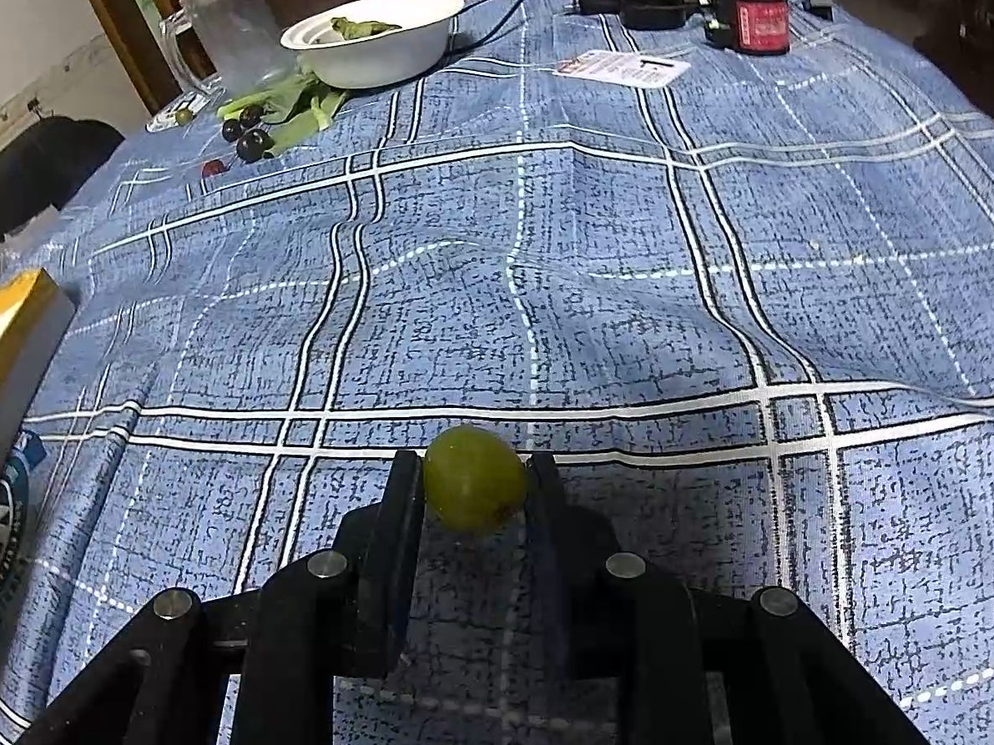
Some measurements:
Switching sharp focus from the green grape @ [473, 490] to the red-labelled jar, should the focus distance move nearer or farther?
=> Farther.
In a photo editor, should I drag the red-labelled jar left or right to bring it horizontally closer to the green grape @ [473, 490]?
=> Left.
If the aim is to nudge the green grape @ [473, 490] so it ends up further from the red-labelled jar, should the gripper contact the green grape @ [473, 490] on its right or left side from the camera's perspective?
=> Right.
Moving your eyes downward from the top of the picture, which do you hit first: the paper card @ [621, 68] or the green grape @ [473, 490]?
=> The paper card.
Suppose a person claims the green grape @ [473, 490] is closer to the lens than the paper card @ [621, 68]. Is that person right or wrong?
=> Right.
